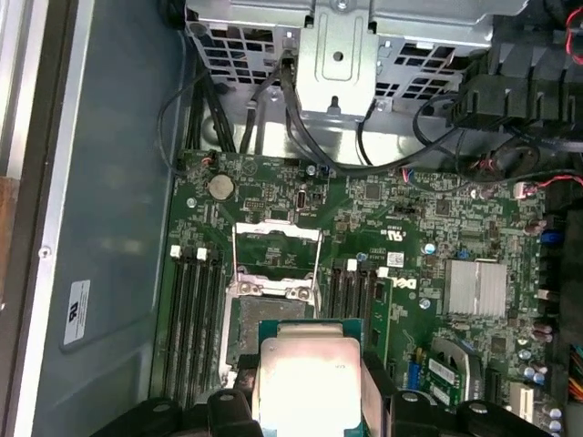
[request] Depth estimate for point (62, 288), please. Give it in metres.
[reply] about 0.165 m
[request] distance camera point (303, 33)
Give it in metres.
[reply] about 0.220 m
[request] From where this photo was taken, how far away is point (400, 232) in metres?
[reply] about 0.293 m
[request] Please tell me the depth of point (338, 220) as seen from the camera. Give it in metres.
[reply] about 0.293 m
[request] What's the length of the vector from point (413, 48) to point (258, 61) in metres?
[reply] about 0.110 m
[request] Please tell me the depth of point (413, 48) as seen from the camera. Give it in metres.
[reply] about 0.233 m
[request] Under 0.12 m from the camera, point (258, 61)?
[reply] no
